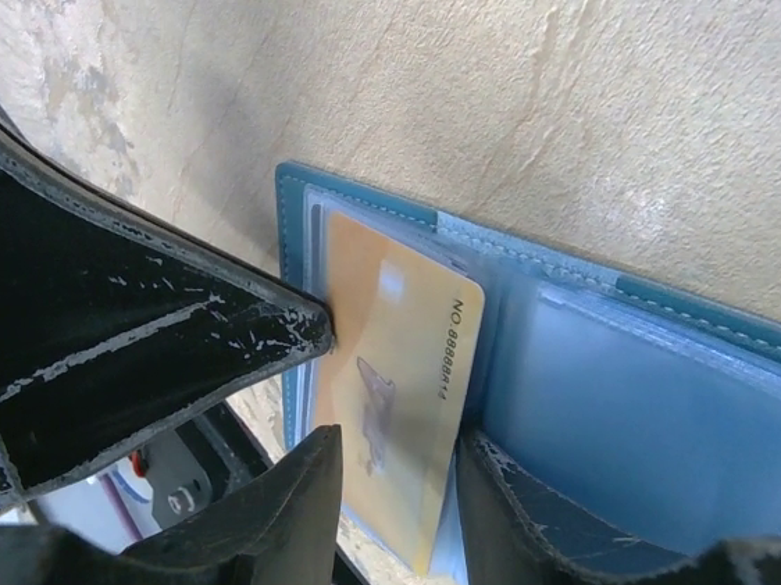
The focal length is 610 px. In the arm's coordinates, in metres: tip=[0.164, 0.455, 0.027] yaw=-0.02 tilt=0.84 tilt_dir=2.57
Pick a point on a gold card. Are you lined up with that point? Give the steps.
Gold card: at (407, 306)
Where the gripper would land if it went straight down: (424, 427)
Gap right in the image: about -0.006 m
Gap up in the image: about 0.032 m
Image right, in the arm's axes = (cos(yaw), sin(yaw)) = (cos(-0.02), sin(-0.02)) = (1.000, -0.020)
Image up, in the arm's axes = (-sin(yaw), cos(yaw)) = (0.020, 1.000)
Move = gap right * image right + gap up * image up = -0.006 * (1.000, -0.020) + 0.032 * (0.020, 1.000) = (-0.005, 0.032) m
Goal = tip + move = (0.164, 0.455) + (-0.005, 0.032) = (0.159, 0.487) m
Distance to move = sqrt((-0.005)^2 + 0.032^2) = 0.032 m
Lined up (within 0.02 m)? 0.032 >= 0.02, so no
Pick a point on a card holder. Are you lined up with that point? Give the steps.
Card holder: at (714, 425)
Where the gripper would land if it went straight down: (424, 427)
Gap right in the image: about 0.064 m
Gap up in the image: about 0.027 m
Image right, in the arm's axes = (cos(yaw), sin(yaw)) = (cos(-0.02), sin(-0.02)) = (1.000, -0.020)
Image up, in the arm's axes = (-sin(yaw), cos(yaw)) = (0.020, 1.000)
Move = gap right * image right + gap up * image up = 0.064 * (1.000, -0.020) + 0.027 * (0.020, 1.000) = (0.065, 0.026) m
Goal = tip + move = (0.164, 0.455) + (0.065, 0.026) = (0.229, 0.481) m
Distance to move = sqrt(0.065^2 + 0.026^2) = 0.070 m
Lined up (within 0.02 m)? 0.070 >= 0.02, so no
